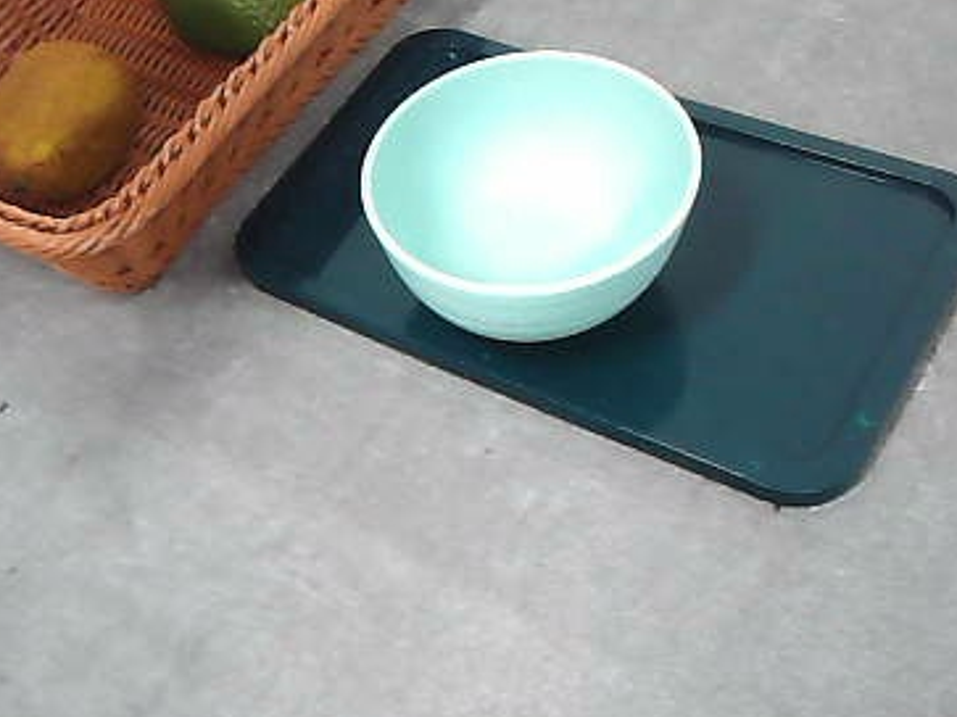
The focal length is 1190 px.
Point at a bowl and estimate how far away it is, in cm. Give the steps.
Location: (528, 183)
Endpoints: (395, 263), (687, 116)
Apparent size = sqrt((687 - 395)**2 + (263 - 116)**2) = 327 px
Real size ~ 12.0 cm
Depth = focal length * real size / apparent size = 1190 * 12.0 / 327 = 43.7 cm
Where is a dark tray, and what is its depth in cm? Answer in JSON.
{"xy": [763, 367], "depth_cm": 43.4}
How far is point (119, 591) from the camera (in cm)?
42.5
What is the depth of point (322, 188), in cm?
51.3
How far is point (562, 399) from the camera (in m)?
0.439
